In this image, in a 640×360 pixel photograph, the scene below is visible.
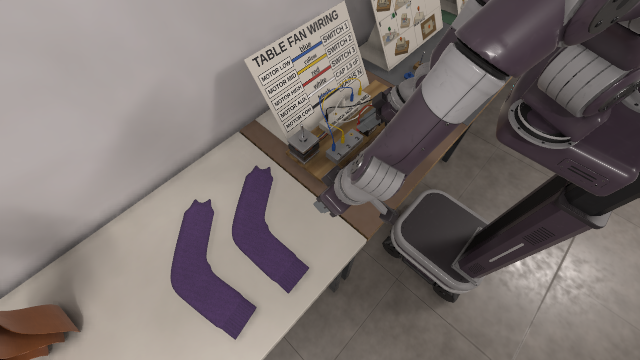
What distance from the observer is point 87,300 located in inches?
27.17

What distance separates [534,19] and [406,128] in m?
0.142

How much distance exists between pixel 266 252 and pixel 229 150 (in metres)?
0.384

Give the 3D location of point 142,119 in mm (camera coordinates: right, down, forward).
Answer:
(-457, -156, 709)

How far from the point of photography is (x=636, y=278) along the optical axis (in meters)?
1.451

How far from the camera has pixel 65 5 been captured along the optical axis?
0.485 metres

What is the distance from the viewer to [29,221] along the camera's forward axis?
2.143 feet

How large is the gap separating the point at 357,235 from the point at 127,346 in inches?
24.04

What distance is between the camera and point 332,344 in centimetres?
131.9

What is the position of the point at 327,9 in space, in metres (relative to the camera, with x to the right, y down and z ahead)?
(0.026, -0.598, 0.964)

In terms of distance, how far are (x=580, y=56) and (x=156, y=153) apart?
95.4 centimetres

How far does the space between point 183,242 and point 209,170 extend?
24.1cm

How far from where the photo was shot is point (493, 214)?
1.652 metres

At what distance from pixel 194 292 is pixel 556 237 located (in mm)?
984

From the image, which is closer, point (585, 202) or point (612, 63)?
point (612, 63)

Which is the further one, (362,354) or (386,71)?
(362,354)

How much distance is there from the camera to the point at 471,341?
1316mm

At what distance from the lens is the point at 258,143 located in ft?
3.089

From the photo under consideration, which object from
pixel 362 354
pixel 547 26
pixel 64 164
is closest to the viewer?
pixel 547 26

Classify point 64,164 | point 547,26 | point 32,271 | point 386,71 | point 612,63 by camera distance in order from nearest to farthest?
point 547,26, point 612,63, point 64,164, point 32,271, point 386,71

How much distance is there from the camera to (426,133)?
312 millimetres

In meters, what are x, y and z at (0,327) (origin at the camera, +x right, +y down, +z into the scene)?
(-0.613, 0.283, 0.528)

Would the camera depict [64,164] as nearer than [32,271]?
Yes
